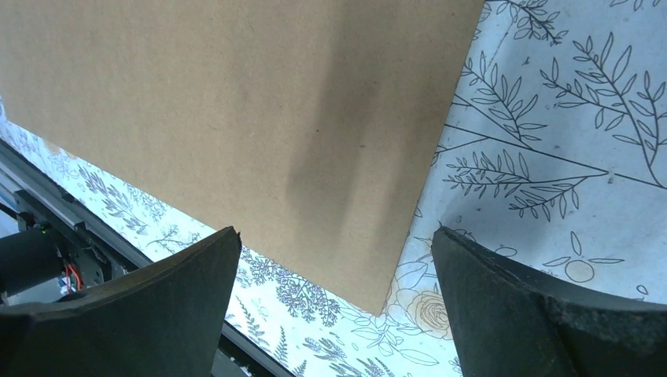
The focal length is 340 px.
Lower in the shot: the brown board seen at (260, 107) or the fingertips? the fingertips
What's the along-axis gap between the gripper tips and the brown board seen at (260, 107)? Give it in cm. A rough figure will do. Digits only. 7
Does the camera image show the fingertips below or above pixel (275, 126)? below
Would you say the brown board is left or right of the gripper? left
